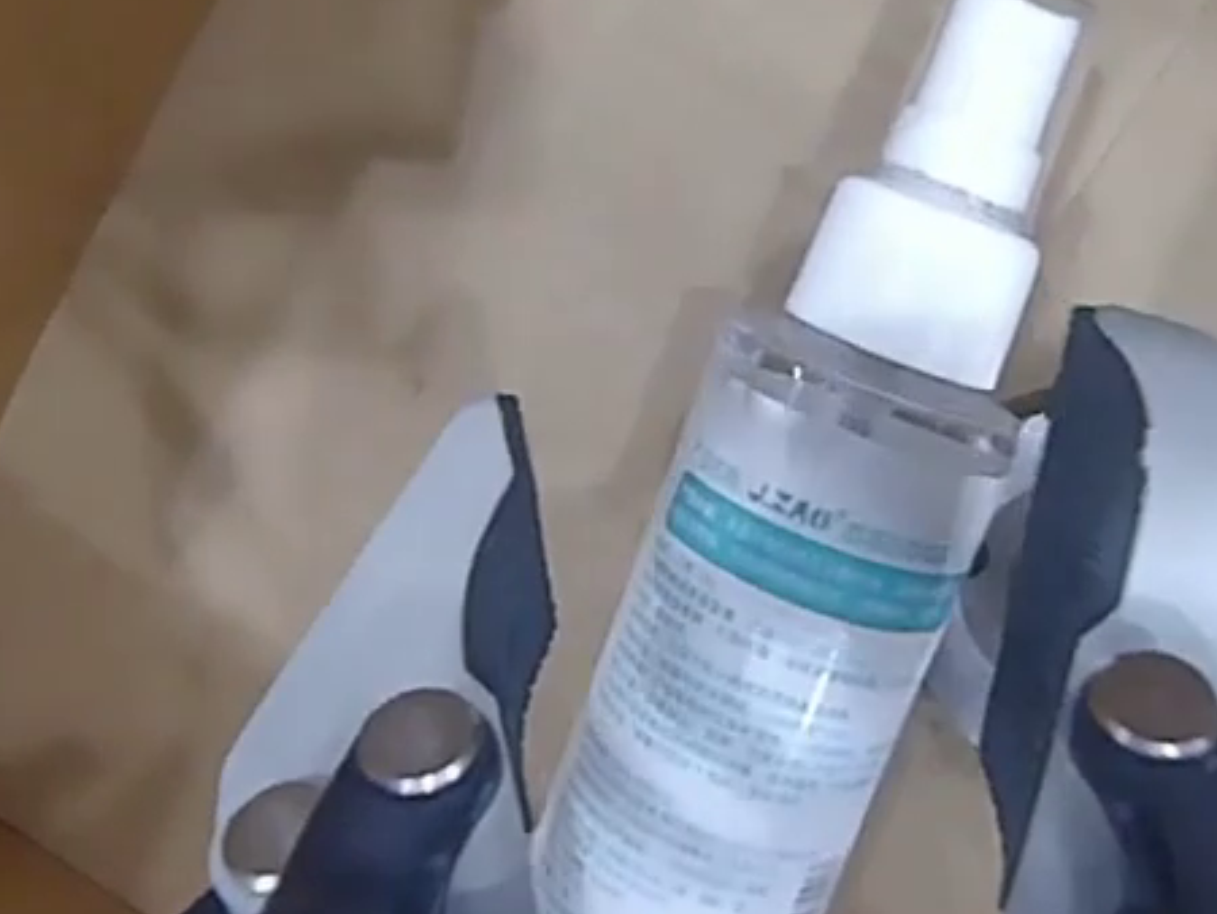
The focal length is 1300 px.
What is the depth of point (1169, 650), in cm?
9.6
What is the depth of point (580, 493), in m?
0.185
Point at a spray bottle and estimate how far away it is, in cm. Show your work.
Location: (842, 442)
Opposite edges: (675, 465), (963, 576)
Size in the image = √((963 − 675)² + (576 − 465)²) = 309 px
True size ≈ 3.5 cm
Distance from the camera = focal length × true size ÷ size in the image = 1300 × 3.5 ÷ 309 = 14.7 cm
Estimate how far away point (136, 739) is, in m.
0.198
